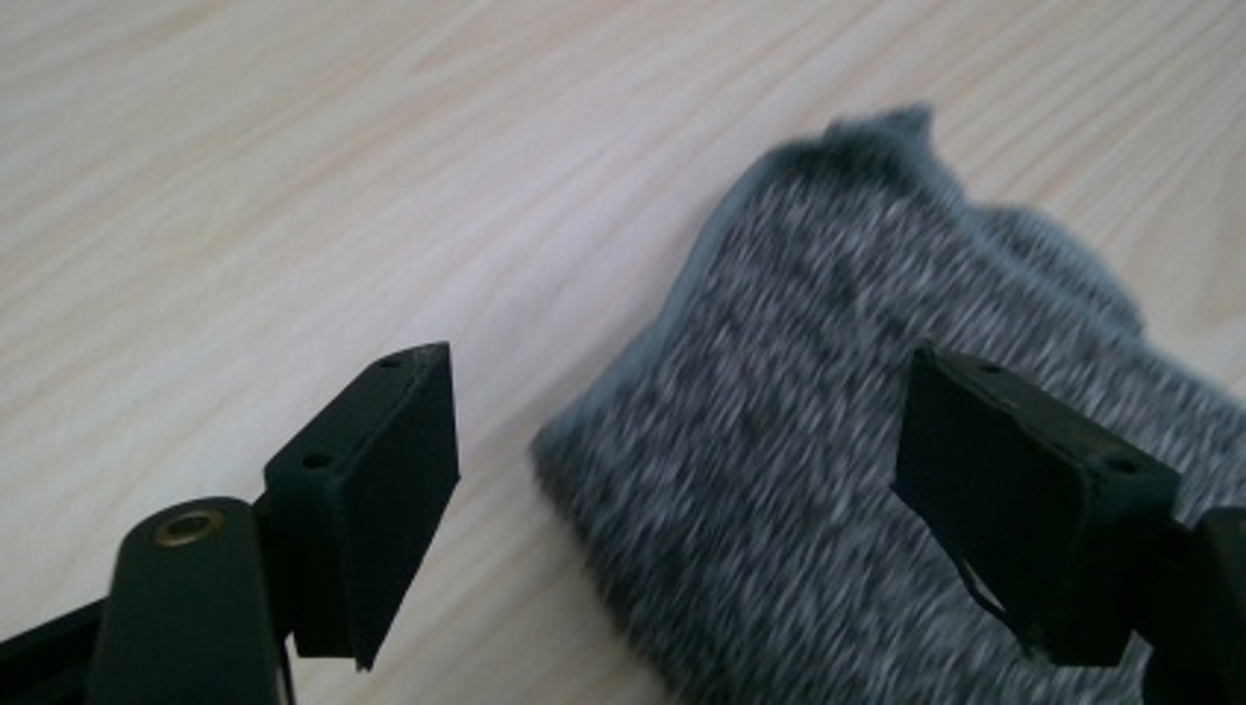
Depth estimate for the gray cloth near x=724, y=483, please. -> Approximately 146 mm.
